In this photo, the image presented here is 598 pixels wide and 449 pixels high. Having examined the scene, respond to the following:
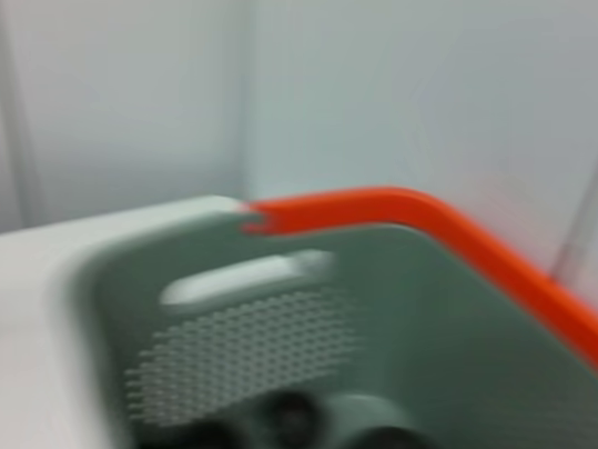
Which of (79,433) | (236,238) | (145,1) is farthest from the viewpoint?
(145,1)

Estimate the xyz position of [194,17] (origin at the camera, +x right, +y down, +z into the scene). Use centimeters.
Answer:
(-10.3, -20.4, 67.5)

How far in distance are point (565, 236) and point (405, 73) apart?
189 millimetres

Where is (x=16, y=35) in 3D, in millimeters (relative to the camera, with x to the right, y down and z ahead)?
(-250, -167, 613)

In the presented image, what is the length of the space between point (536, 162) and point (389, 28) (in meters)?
0.175

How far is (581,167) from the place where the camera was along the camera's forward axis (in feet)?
1.392

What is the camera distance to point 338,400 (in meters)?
0.553

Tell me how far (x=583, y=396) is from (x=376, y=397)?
0.199 m

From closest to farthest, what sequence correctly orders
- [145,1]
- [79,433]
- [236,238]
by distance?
[236,238], [79,433], [145,1]

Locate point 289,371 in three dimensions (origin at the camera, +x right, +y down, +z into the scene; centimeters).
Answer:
(-0.8, 11.5, 52.4)

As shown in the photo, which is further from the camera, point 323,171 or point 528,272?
point 323,171

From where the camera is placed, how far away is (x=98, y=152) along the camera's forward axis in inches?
28.24

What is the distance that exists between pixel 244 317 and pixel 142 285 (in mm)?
85

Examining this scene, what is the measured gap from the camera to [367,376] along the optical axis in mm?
560

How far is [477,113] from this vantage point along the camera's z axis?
0.492 meters

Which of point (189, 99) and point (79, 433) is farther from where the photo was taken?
point (189, 99)

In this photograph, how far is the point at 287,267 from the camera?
1.641ft

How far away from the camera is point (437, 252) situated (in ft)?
1.572

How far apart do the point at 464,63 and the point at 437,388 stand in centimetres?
24.6

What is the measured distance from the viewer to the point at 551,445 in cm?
42.9

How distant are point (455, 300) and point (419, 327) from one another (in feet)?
0.158

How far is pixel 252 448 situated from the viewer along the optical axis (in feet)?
1.661
